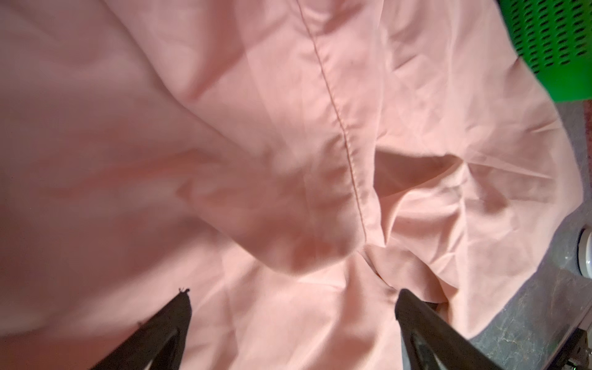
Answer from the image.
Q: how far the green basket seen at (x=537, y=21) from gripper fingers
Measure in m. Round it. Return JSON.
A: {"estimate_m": 0.38}
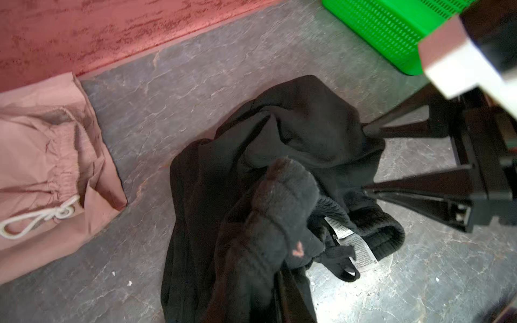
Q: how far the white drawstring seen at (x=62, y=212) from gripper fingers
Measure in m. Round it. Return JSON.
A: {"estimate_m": 0.32}
